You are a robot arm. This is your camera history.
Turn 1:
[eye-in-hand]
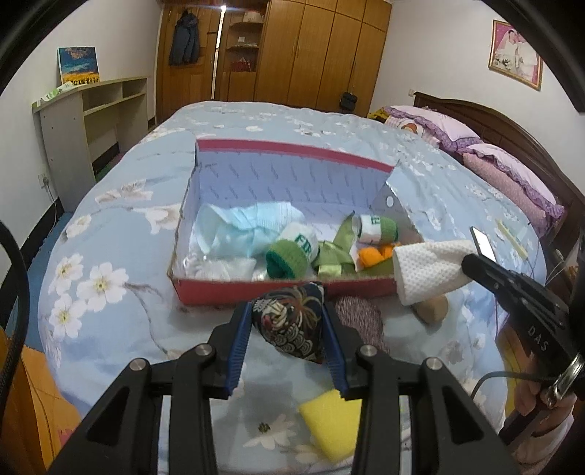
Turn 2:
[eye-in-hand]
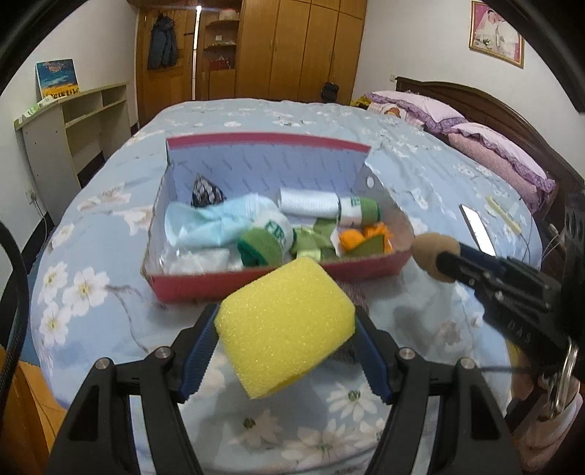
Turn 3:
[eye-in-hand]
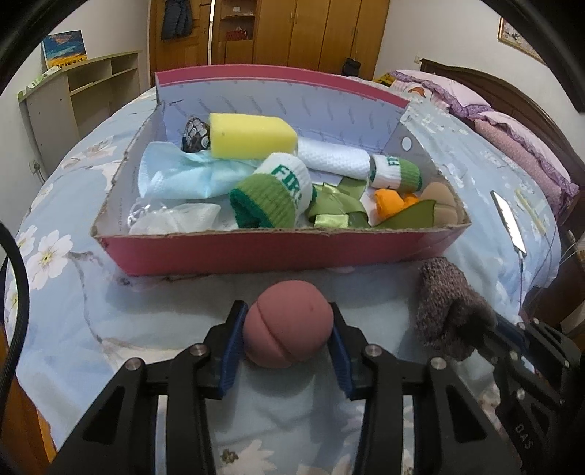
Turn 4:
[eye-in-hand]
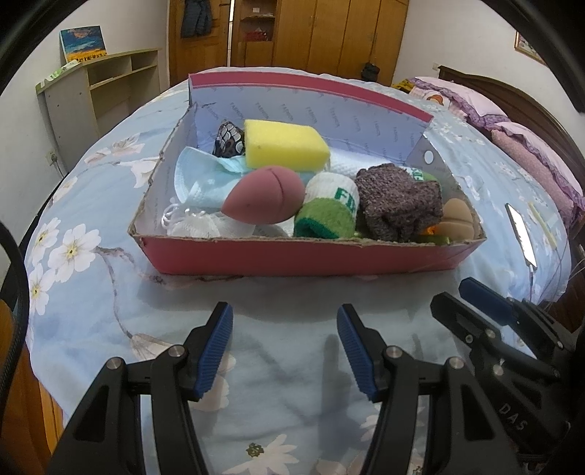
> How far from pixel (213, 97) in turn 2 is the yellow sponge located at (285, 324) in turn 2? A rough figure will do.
318 centimeters
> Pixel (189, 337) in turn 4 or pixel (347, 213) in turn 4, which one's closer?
pixel (189, 337) in turn 4
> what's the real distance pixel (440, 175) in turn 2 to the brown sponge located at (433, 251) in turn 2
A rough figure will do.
60 centimeters
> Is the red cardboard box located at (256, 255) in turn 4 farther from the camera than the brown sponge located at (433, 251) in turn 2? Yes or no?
no
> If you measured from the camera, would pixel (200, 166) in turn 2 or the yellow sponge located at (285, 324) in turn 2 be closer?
the yellow sponge located at (285, 324) in turn 2
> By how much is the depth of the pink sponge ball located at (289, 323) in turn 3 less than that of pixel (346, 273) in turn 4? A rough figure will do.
7 centimeters
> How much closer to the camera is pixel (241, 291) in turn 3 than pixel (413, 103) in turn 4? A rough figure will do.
71 centimeters
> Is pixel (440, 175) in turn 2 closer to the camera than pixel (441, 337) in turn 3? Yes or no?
no
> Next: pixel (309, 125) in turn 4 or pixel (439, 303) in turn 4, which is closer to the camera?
pixel (439, 303) in turn 4
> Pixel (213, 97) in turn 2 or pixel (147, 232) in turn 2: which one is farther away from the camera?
pixel (213, 97) in turn 2
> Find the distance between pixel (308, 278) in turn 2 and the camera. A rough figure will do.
12 centimeters
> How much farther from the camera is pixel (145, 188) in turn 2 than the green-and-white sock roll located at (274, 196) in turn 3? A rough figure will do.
16 centimeters
